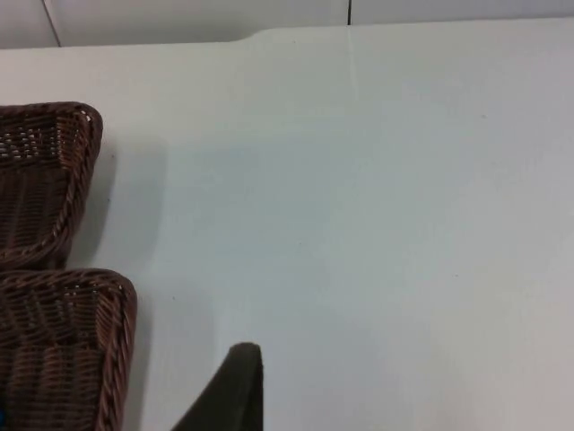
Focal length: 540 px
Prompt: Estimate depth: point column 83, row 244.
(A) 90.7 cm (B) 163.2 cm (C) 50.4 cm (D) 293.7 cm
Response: (C)

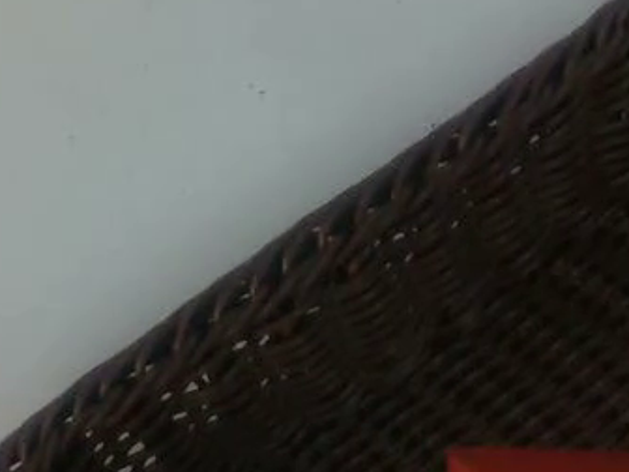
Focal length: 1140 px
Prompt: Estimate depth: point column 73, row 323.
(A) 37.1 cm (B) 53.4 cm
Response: (A)

